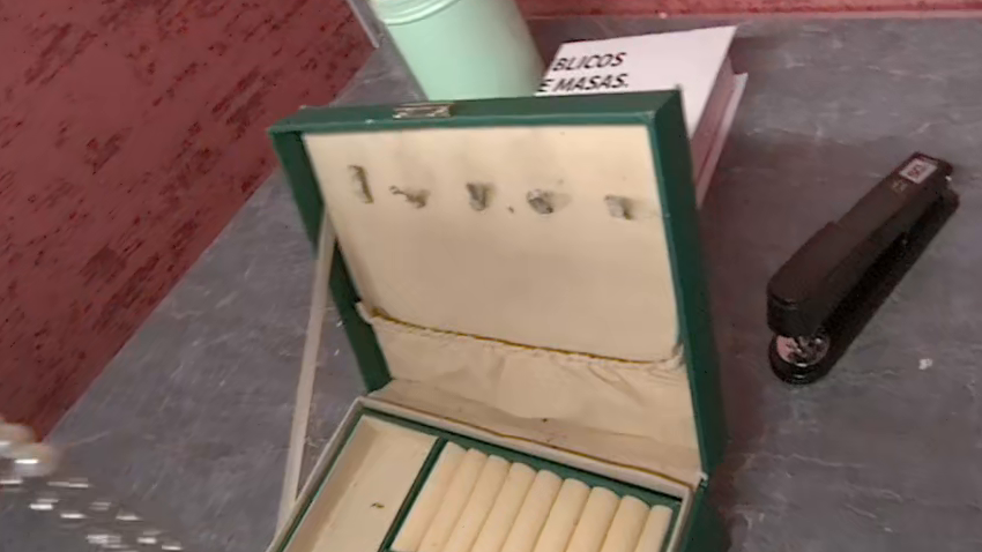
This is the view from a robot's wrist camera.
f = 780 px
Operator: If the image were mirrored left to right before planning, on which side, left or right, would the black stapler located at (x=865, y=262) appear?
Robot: left
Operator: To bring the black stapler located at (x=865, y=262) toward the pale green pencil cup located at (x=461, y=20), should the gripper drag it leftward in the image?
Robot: yes
